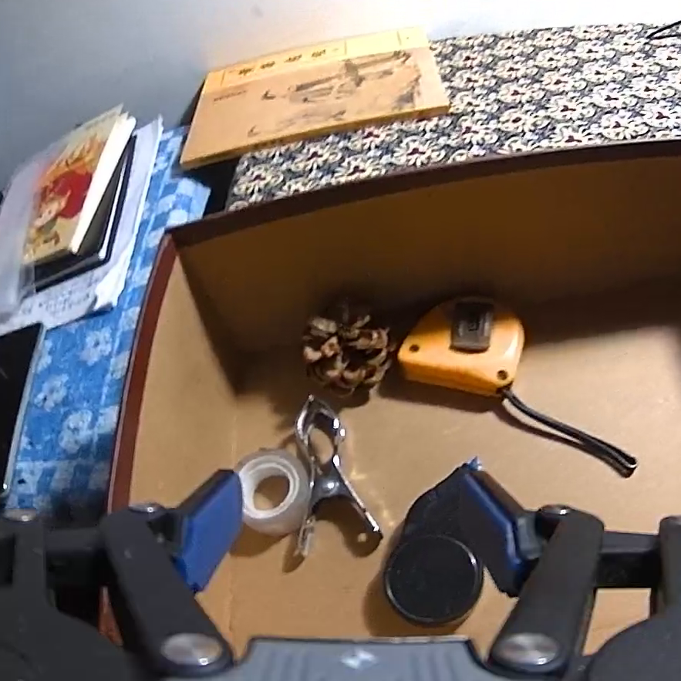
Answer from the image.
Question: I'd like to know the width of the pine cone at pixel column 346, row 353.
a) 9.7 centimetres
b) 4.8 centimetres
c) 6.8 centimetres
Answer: b)

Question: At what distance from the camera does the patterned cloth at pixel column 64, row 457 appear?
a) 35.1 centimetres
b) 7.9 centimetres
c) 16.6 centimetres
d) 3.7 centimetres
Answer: a)

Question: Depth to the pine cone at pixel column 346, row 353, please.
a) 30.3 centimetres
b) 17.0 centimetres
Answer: a)

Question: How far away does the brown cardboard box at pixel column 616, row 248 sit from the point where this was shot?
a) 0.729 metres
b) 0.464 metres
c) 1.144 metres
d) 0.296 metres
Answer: d)

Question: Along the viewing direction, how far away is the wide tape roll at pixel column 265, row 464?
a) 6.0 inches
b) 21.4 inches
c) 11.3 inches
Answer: c)

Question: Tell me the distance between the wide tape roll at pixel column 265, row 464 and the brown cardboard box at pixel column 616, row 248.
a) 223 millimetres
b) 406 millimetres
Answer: a)

